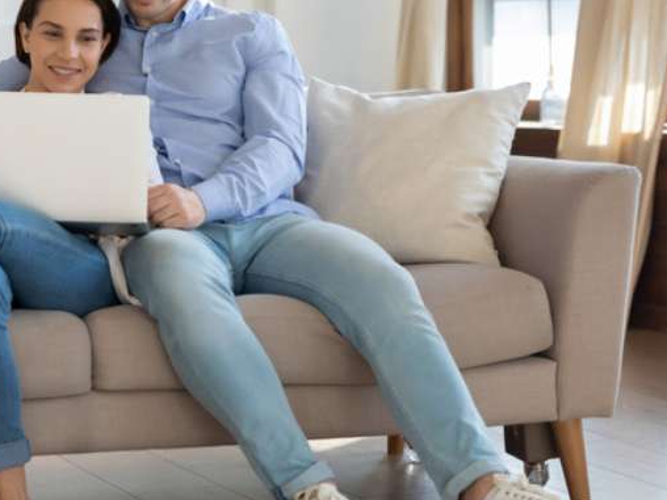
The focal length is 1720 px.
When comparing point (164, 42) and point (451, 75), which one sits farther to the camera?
point (451, 75)

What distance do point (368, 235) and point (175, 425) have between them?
2.16 feet

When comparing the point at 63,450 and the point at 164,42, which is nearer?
the point at 63,450

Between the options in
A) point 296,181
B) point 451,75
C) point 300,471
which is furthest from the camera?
point 451,75

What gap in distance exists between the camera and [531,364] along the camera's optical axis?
2.86 m

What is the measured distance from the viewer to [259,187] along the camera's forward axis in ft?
9.44

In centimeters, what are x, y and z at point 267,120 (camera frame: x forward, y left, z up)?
(301, 12, 23)

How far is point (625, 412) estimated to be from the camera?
3.85m

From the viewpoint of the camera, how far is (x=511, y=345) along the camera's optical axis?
9.29 ft

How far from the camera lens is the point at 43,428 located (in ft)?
8.49

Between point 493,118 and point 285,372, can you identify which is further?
point 493,118

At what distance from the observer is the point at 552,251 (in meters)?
2.92

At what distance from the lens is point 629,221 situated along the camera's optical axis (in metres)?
2.88

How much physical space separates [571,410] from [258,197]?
2.04 ft

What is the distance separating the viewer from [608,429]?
3.66 meters

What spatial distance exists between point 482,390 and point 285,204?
47 cm

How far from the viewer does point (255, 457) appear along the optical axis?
97.1 inches

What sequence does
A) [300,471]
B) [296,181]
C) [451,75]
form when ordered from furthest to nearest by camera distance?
1. [451,75]
2. [296,181]
3. [300,471]

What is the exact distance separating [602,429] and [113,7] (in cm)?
141

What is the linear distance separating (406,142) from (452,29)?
307cm

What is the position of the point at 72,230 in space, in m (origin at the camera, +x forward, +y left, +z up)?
(2.71, 0.41, 0.03)

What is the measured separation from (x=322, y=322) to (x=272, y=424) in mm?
273

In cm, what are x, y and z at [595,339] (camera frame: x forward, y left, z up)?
(288, -43, -15)
